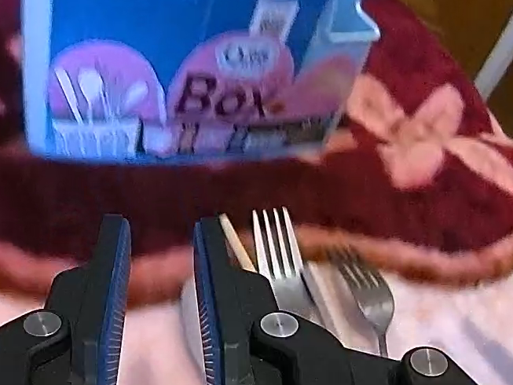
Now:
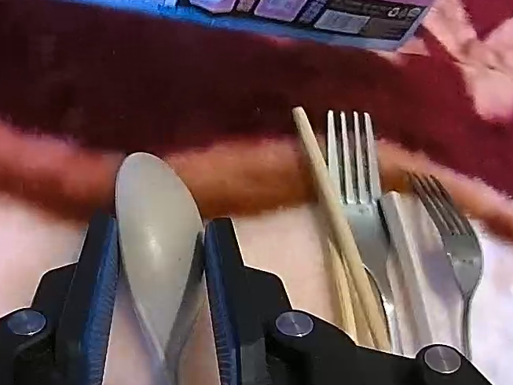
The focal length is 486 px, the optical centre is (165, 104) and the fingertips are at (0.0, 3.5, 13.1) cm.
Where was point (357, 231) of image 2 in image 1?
[283, 297]
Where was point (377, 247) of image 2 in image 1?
[302, 304]
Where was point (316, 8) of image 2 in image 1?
[240, 137]
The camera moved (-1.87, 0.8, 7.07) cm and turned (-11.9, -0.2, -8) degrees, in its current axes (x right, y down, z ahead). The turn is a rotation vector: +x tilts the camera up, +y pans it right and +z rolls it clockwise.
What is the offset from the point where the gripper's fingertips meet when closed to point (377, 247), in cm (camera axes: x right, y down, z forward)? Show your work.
Match in image 1: (302, 304)
Lens distortion: too large to triangulate
Depth ≈ 14.7 cm
Right of the camera ≈ 7.1 cm
Down from the camera ≈ 4.8 cm
Offset = (right, down, depth) − fingertips = (7.1, 4.8, 14.7) − (0.0, 3.5, 13.1) = (7.1, 1.3, 1.6) cm
Between the fingers? no
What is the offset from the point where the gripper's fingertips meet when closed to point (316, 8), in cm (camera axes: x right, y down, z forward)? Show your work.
Match in image 1: (240, 137)
Lens distortion: too large to triangulate
Depth ≈ 18.6 cm
Right of the camera ≈ 6.1 cm
Down from the camera ≈ -3.9 cm
Offset = (right, down, depth) − fingertips = (6.1, -3.9, 18.6) − (0.0, 3.5, 13.1) = (6.1, -7.4, 5.5) cm
Between the fingers? no
